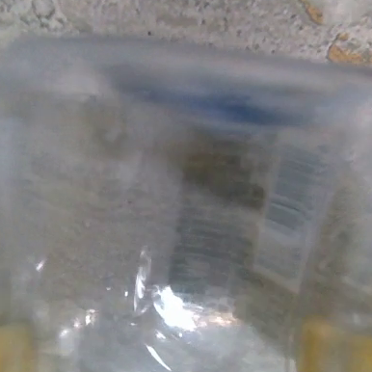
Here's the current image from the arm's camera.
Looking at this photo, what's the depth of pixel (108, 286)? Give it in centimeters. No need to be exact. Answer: 9
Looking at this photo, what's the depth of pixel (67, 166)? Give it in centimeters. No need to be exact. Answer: 8
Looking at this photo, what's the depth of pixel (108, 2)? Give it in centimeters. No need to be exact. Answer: 7
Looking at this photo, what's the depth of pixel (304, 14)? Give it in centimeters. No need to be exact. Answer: 7
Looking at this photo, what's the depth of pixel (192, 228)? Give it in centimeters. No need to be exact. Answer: 8
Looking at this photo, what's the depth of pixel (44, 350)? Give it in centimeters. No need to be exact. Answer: 9
